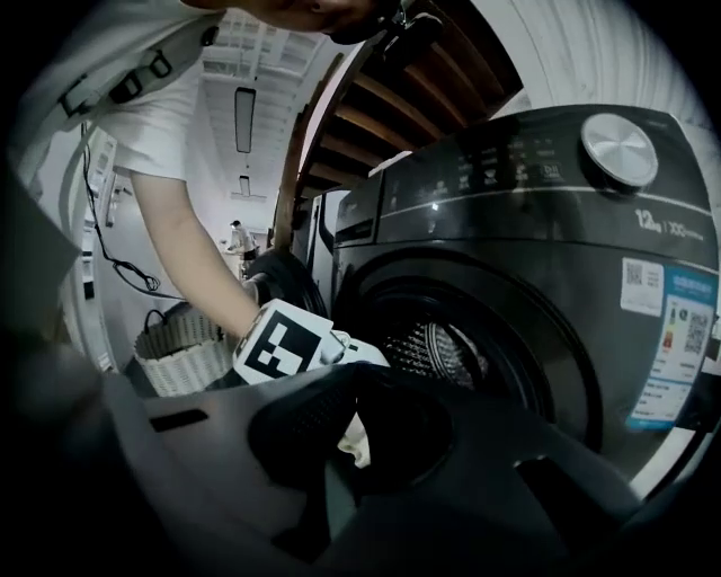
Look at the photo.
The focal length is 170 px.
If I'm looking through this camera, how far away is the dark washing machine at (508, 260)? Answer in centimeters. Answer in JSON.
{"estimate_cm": 10.6}

